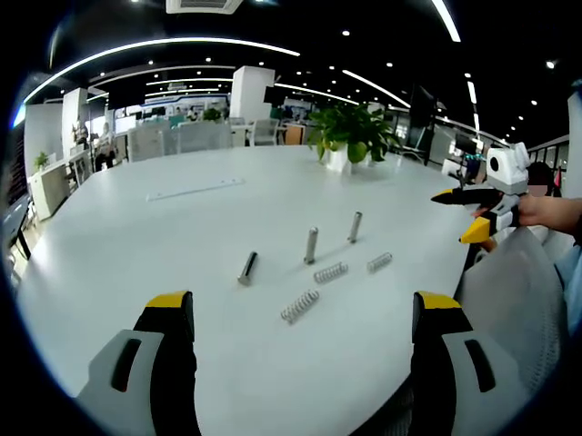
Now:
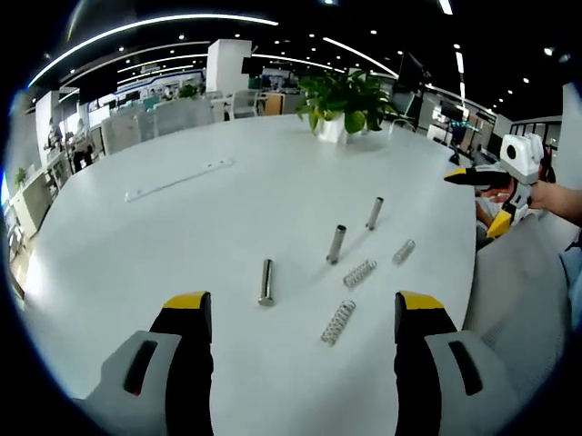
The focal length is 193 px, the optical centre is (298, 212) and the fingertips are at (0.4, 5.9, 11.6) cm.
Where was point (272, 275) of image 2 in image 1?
[254, 264]
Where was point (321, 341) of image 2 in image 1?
[281, 318]
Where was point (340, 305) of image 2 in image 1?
[305, 292]
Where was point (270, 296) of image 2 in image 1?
[249, 278]
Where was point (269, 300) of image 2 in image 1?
[247, 280]
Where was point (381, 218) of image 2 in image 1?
[365, 234]
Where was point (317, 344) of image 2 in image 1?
[278, 321]
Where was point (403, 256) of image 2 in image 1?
[377, 265]
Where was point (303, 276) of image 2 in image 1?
[280, 269]
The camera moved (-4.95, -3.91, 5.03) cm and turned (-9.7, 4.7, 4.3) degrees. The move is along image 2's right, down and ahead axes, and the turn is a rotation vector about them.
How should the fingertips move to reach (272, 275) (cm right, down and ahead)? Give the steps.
Match in image 1: (254, 264)
Lens distortion: small
Without the rotation = (254, 264) rotated by (9.7, -4.7, -4.3) degrees = (241, 235)
Shift in y = 235 - 275 = -40 px
Pixels from centre = 235 - 212 = 23 px
Depth = (focal length * move down - pixels from centre * move ahead) / shift = (193 * (-3.91) - 23 * 5.03) / (-40) = (-754.63 - 115.69) / (-40) = -870.32 / (-40) = 21.8 cm
Right of the camera ~ -3.2 cm
Down from the camera ~ 7.5 cm
Offset = (right, down, depth) - fingertips = (-3.2, 7.5, 21.8) - (0.4, 5.9, 11.6) = (-3.6, 1.6, 10.2) cm
If I closed now, would that point be between the fingertips? no
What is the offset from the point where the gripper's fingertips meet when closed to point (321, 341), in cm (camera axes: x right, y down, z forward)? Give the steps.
Match in image 1: (281, 318)
Lens distortion: too large to triangulate
Estimated depth ~ 16.0 cm
Right of the camera ~ 2.3 cm
Down from the camera ~ 12.9 cm
Offset = (right, down, depth) - fingertips = (2.3, 12.9, 16.0) - (0.4, 5.9, 11.6) = (1.9, 7.0, 4.4) cm
If I closed now, would that point be between the fingertips? no
